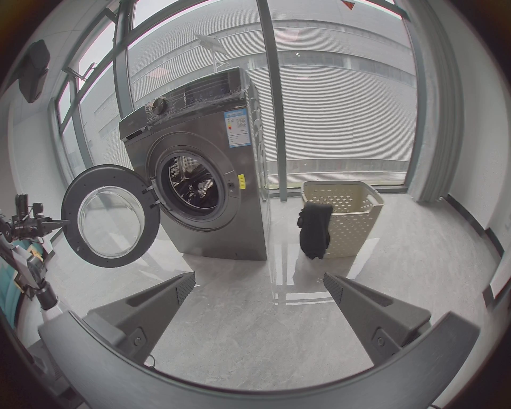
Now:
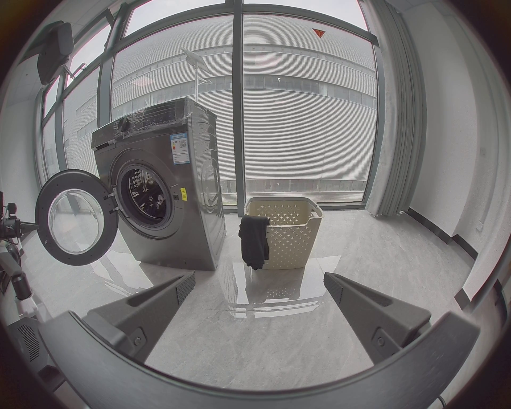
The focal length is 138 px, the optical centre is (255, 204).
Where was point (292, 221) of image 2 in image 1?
[344, 207]
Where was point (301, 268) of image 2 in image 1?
[353, 256]
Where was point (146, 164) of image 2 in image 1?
[192, 149]
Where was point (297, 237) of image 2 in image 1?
[357, 225]
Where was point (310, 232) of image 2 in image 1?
[371, 219]
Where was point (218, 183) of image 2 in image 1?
[264, 166]
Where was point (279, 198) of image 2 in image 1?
[333, 182]
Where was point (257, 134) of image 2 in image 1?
[298, 112]
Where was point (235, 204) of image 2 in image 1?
[275, 187]
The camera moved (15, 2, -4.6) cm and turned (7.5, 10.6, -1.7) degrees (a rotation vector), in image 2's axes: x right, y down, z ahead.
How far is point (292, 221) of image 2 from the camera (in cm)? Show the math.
Same point in image 1: (344, 207)
Lens distortion: too large to triangulate
Depth ≈ 86.2 cm
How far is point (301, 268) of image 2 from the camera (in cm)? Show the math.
Same point in image 1: (353, 256)
Lens distortion: too large to triangulate
Depth ≈ 74.1 cm
